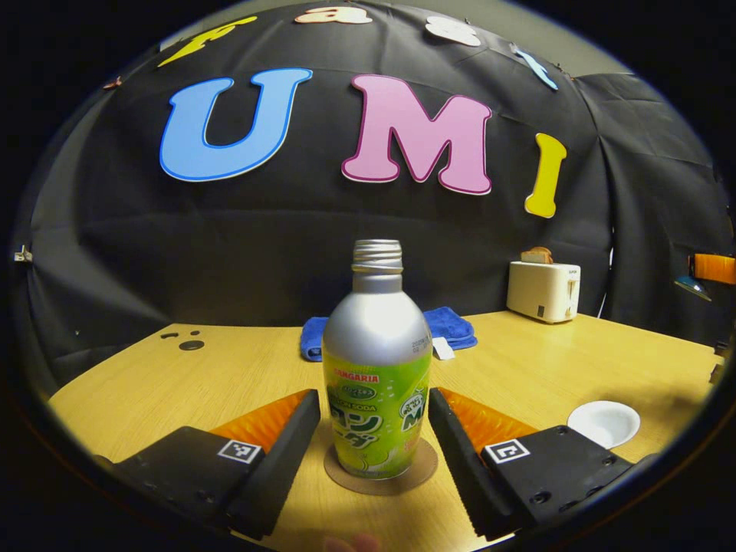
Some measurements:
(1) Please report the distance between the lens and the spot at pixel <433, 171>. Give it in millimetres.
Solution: 562
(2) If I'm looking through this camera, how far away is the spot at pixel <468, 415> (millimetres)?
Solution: 102
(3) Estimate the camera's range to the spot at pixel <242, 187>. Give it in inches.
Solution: 19.5
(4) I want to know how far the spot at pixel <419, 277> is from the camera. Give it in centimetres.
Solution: 62.0
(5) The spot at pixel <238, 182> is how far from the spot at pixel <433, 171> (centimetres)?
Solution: 47.7
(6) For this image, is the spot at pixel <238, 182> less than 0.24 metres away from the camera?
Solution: No
